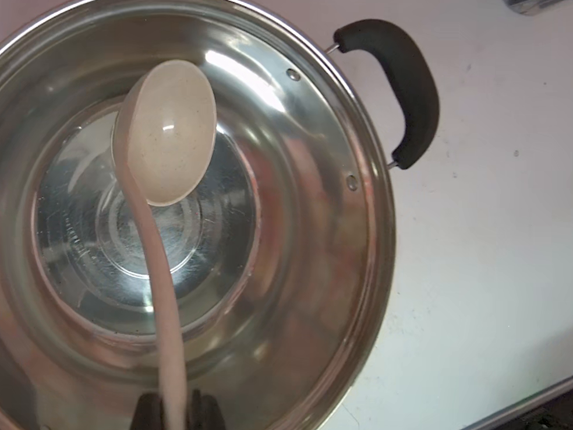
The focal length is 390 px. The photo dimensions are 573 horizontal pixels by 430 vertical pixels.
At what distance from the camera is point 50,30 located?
163 mm

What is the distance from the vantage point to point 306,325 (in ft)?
0.969

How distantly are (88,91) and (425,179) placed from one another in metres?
0.323

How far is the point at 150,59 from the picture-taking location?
223 mm

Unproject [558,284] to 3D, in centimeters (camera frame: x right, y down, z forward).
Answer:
(27.9, 6.8, 51.9)

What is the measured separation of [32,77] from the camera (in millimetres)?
176

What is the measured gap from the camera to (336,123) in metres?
0.253

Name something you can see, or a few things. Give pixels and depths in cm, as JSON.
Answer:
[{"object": "spoon", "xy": [169, 133], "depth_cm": 25.3}]

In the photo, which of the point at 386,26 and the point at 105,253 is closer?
the point at 386,26

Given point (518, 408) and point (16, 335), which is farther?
point (518, 408)

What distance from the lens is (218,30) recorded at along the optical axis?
20.8 cm

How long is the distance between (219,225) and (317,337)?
112mm

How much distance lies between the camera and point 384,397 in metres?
0.431

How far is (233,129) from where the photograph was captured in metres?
0.309

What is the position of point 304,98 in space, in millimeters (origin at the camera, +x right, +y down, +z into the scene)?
(8, -68, 251)

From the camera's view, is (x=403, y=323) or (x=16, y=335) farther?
(x=403, y=323)

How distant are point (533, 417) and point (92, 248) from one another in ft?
1.626

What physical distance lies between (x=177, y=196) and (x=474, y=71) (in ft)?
1.054
